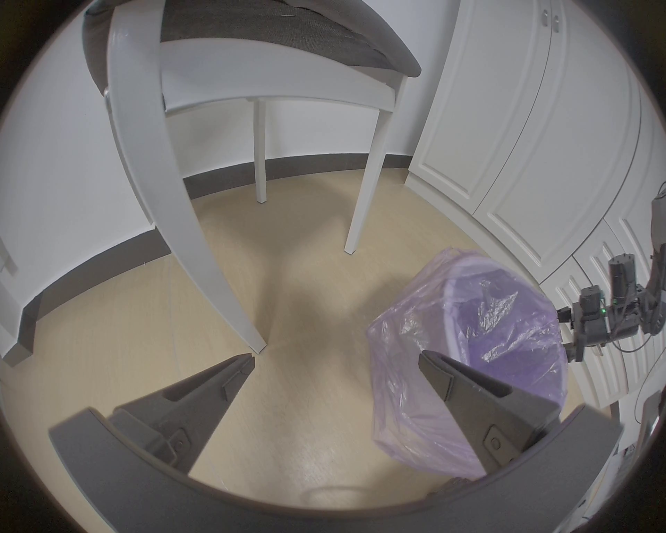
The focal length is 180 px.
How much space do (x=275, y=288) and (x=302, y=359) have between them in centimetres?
16.7

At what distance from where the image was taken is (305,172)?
768 millimetres

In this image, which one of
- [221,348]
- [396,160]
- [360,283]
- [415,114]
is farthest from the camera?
[396,160]

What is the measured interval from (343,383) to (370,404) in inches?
2.49

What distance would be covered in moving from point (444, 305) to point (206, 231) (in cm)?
60.1

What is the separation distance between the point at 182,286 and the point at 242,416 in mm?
318

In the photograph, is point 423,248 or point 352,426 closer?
point 352,426

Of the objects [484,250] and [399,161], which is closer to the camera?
[484,250]

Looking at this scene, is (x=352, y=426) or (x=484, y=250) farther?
(x=484, y=250)

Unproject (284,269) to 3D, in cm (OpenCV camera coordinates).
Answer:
(-11.9, 0.3, 43.2)

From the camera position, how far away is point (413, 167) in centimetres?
78.3

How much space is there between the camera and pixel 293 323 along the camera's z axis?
35.1 cm

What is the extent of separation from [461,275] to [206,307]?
45.1cm

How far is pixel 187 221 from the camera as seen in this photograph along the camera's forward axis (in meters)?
0.090

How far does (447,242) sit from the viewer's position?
616 millimetres

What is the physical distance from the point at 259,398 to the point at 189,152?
74.7 cm

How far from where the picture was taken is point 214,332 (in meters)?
0.307

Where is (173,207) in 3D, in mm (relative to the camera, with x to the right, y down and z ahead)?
(-90, -34, 78)

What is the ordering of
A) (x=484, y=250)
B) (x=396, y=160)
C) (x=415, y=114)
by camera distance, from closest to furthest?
(x=484, y=250) < (x=415, y=114) < (x=396, y=160)

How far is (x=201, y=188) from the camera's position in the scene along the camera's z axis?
1.821 ft

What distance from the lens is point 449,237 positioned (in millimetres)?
642

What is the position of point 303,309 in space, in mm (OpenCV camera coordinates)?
(-62, 88, 373)

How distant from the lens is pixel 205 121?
1.327 feet
